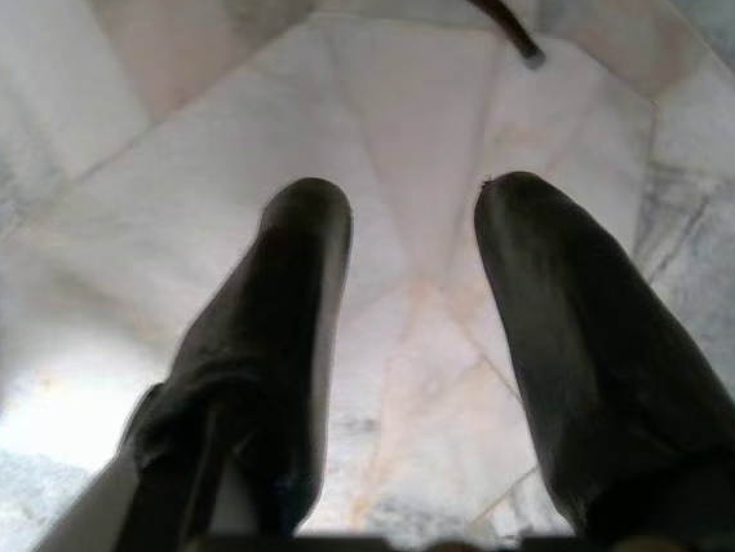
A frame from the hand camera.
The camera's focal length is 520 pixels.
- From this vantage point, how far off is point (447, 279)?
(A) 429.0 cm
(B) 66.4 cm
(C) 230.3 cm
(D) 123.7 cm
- B
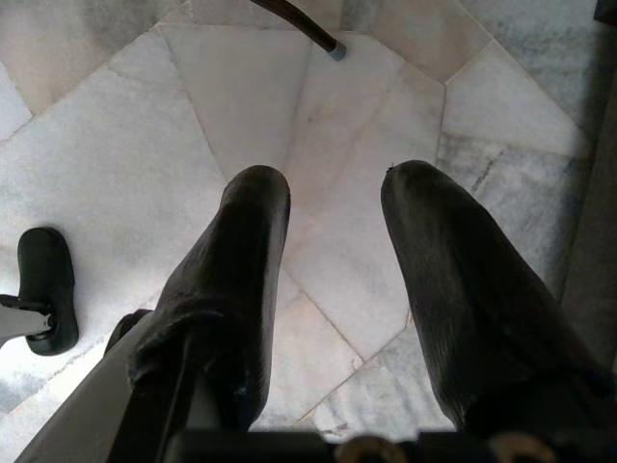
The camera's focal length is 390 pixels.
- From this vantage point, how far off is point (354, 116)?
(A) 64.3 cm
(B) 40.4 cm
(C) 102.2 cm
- A
